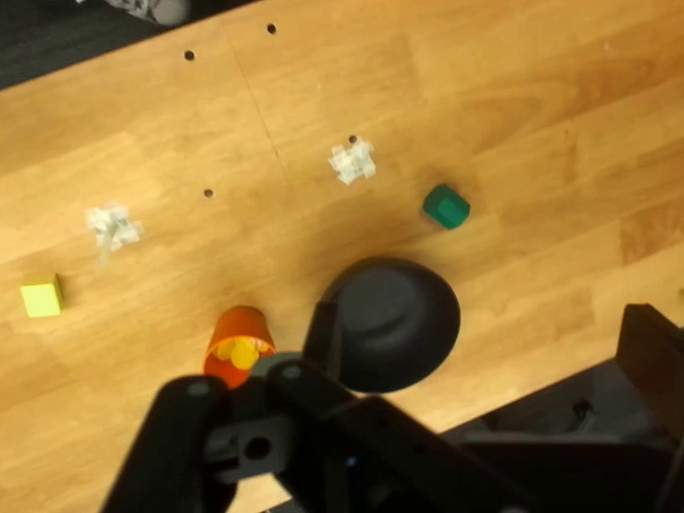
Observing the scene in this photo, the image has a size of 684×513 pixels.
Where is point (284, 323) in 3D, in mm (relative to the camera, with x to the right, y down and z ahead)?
(-67, 80, 625)

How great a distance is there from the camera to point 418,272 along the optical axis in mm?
592

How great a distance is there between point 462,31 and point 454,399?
1.536 ft

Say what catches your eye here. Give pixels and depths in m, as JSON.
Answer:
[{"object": "table", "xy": [548, 143], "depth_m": 0.592}]

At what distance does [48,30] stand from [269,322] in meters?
0.90

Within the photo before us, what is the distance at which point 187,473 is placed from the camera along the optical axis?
0.09 metres

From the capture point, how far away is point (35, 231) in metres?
0.54

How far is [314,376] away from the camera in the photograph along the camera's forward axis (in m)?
0.11

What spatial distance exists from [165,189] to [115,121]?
7.7 cm

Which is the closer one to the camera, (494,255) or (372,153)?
(372,153)

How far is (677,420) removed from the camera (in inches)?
4.90

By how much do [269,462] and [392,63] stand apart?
19.12 inches

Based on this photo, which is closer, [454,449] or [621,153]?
[454,449]

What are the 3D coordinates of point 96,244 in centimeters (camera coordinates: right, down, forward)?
(-24.9, -1.2, 55.2)

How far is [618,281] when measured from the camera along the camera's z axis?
0.69m

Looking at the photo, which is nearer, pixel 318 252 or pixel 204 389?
pixel 204 389

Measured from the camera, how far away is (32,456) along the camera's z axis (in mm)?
638

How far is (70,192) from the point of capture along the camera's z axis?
0.53 meters
